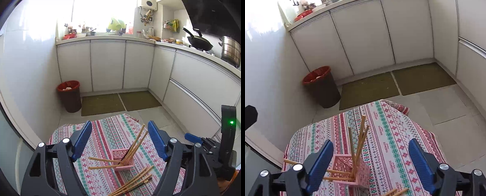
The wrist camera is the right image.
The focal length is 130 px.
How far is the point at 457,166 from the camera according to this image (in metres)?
0.43

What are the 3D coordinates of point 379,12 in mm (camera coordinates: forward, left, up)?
(840, -101, 677)

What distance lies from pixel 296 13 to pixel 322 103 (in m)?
1.00

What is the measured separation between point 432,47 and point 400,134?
1.00 meters

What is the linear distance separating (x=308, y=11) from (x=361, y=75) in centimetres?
86.2

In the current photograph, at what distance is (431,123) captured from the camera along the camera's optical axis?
67.1cm

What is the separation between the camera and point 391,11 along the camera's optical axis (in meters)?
0.83

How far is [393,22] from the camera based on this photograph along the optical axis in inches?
35.01

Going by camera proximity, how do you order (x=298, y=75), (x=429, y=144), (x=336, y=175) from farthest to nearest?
(x=298, y=75)
(x=429, y=144)
(x=336, y=175)

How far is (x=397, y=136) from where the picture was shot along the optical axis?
40.2 centimetres

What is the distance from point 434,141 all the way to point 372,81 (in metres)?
0.90

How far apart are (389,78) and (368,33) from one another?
44.5cm

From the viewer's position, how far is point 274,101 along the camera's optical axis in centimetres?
63.3

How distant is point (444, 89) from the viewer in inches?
33.03

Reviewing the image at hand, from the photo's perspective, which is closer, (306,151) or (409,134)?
(409,134)

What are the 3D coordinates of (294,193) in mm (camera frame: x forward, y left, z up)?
(47, 41, -51)

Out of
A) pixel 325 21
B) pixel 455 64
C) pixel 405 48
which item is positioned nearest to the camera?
pixel 455 64

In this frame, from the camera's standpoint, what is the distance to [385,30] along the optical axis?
0.94 m

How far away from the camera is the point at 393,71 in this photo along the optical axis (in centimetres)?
120.8

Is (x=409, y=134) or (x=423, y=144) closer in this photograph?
(x=423, y=144)

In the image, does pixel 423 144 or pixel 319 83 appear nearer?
pixel 423 144

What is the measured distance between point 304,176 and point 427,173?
0.275 ft

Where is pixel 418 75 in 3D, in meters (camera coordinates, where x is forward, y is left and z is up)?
(1.063, -0.473, 0.214)
